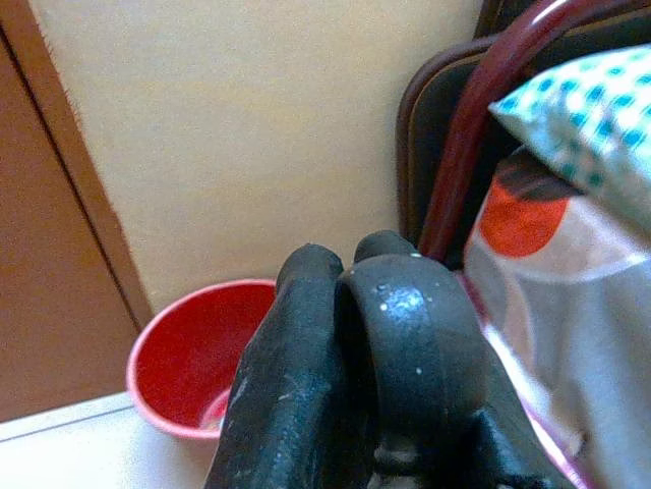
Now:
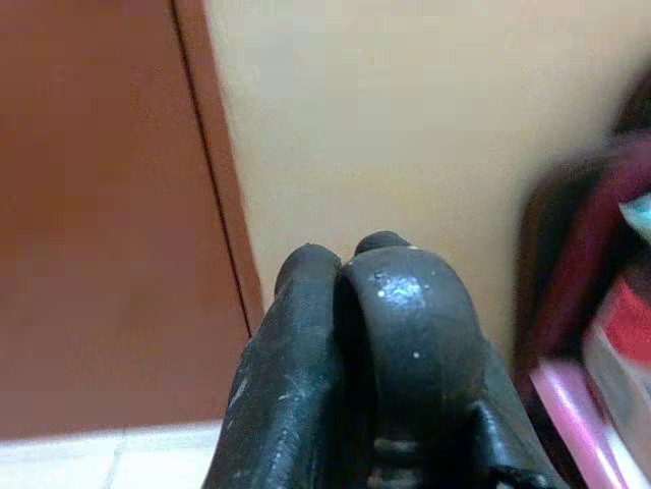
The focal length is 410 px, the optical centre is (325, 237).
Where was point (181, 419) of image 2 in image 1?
[43, 399]
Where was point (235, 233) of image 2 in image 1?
[64, 156]
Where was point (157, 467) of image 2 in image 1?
[14, 460]
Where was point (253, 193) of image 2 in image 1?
[78, 98]
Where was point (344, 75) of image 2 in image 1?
out of view
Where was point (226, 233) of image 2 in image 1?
[51, 156]
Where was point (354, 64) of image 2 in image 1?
out of view
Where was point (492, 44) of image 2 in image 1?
out of view
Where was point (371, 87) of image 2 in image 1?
out of view
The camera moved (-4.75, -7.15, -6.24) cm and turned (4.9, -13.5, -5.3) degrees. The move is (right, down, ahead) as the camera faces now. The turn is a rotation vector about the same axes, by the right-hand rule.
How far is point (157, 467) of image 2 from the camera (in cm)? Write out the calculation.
Match in image 1: (14, 460)
Lens distortion: small
Without the rotation = (14, 460) rotated by (-4.9, 13.5, 5.3) degrees = (118, 449)
Disparity in x = 118 - 157 = -39 px
Pixels from centre = 118 - 325 = -207 px
Depth = (focal length × move right - pixels from centre × move ahead) / disparity = (410 × (-4.75) - (-207) × (-6.24)) / (-39) = (-1947.5 - 1291.68) / (-39) = -3239.18 / (-39) = 83.1 cm
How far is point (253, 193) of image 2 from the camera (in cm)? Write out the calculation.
Match in image 1: (78, 98)
Lens distortion: small
Without the rotation = (78, 98) rotated by (-4.9, 13.5, 5.3) degrees = (210, 132)
Disparity in y = 132 - 193 = -61 px
Pixels from centre = 132 - 237 = -105 px
Depth = (focal length × move down - pixels from centre × move ahead) / disparity = (410 × (-7.15) - (-105) × (-6.24)) / (-61) = (-2931.5 - 655.2) / (-61) = -3586.7 / (-61) = 58.8 cm
